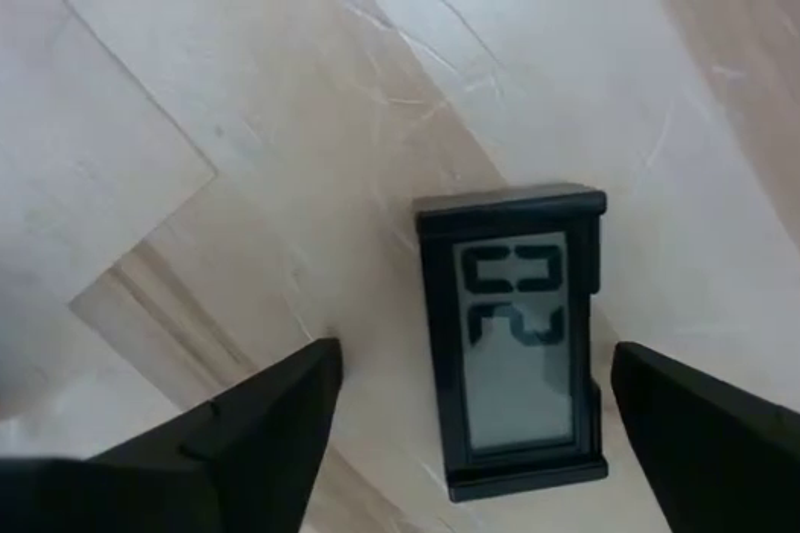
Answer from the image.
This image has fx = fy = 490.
[request] How far is the grey display at (514,343) from the end effector fingertips, in centimeters? Digits only.
[reply] 1.4
